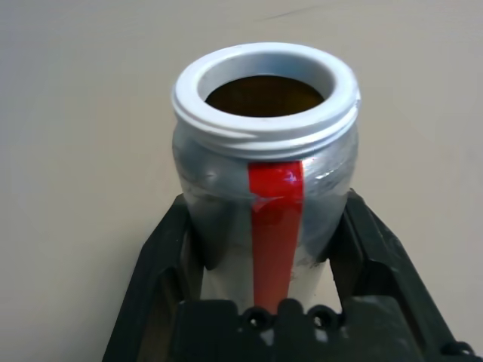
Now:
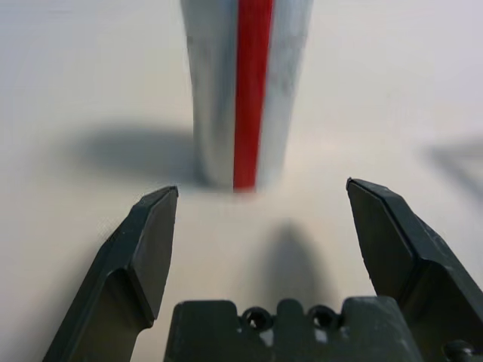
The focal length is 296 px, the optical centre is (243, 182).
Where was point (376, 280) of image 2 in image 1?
on the gripper
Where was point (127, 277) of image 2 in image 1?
on the gripper
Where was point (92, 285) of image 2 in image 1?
on the gripper
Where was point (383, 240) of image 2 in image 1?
on the gripper
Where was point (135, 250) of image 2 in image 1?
on the gripper
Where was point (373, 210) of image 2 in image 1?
on the gripper
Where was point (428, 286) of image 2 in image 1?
on the gripper
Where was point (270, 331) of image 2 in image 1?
on the gripper
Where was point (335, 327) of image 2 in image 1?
on the gripper
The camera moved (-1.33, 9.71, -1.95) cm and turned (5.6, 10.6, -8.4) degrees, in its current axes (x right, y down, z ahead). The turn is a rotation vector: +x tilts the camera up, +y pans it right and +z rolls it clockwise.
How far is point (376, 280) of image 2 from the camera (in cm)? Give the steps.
Same point in image 1: it moves with the camera, so can't triangulate
Estimated depth ≈ 9.8 cm
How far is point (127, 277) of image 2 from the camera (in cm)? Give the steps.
Same point in image 1: it moves with the camera, so can't triangulate
Estimated depth ≈ 7.6 cm
